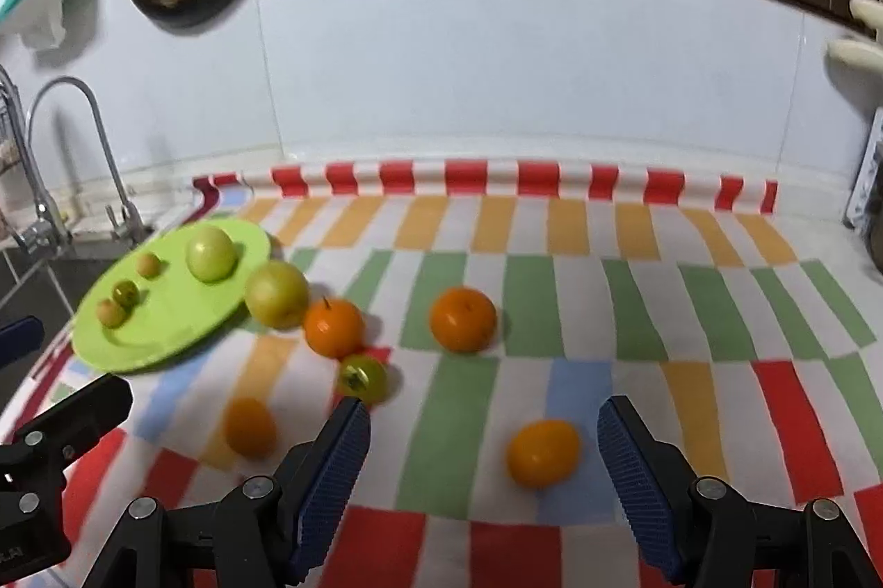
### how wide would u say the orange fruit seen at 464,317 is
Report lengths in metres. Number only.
0.041

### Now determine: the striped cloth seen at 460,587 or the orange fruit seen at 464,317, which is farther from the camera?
orange fruit

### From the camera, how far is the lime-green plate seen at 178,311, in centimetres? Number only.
30.1

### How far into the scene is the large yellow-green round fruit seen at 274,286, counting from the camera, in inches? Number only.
10.5

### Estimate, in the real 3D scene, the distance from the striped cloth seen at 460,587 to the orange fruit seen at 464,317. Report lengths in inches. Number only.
5.9

